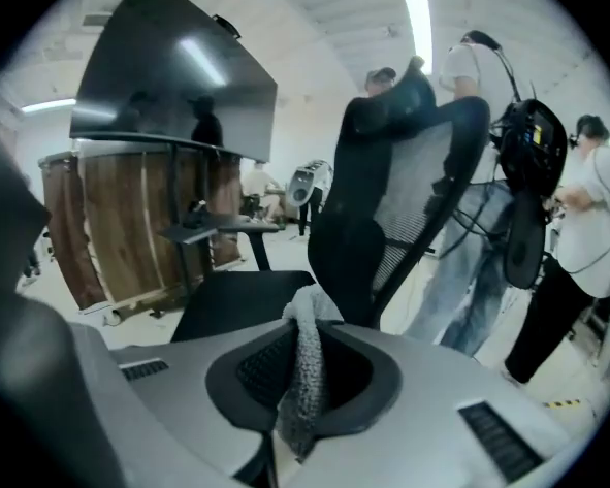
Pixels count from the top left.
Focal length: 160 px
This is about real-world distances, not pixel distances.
Input: how far apart the point at (263, 293) and the point at (192, 161)
Output: Approximately 85.6 cm
Input: how far apart the point at (198, 165) and the point at (286, 288)
Output: Approximately 86.3 cm
Input: how far apart the point at (377, 318) and the point at (284, 293)
Output: Approximately 35.1 cm
Input: Find the depth of the point at (377, 318).
Output: Approximately 25.1 cm
Input: From the viewpoint of this shot, is the point at (286, 288) under 100 cm away?
Output: Yep
Input: Estimate the camera's range to the point at (192, 161).
Output: Approximately 73.4 cm
Input: The point at (263, 293) — depth?
Output: Approximately 52.4 cm
